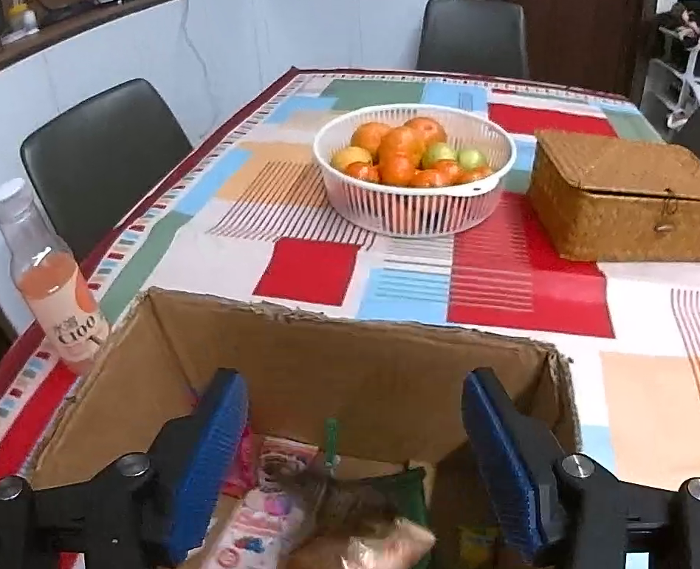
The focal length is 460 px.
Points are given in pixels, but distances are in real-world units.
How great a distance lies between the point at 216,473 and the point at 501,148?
55.9 cm

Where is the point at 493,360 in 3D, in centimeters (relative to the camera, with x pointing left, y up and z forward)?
(-7.2, -3.8, 21.8)

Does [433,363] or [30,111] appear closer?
[433,363]

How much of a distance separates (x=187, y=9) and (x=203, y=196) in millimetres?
1111

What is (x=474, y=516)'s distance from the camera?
0.272 meters

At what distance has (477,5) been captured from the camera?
1.361m

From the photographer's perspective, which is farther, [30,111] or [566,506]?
[30,111]

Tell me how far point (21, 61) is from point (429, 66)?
1.272m

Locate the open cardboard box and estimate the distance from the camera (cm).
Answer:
(348, 358), 24.1 cm

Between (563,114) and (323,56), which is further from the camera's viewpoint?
(323,56)

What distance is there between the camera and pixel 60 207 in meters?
0.694

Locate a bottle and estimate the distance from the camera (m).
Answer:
[49, 277], 0.320 m

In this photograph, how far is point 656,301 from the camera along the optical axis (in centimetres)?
41.4

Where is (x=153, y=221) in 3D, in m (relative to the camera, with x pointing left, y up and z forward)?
(0.260, 0.080, 0.558)

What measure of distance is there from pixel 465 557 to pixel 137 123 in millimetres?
928

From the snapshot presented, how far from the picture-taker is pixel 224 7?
1487mm

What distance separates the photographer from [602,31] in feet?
5.845

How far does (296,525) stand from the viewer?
24.7cm

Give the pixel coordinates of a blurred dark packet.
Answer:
(340,502)

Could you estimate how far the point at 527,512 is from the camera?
0.070 metres
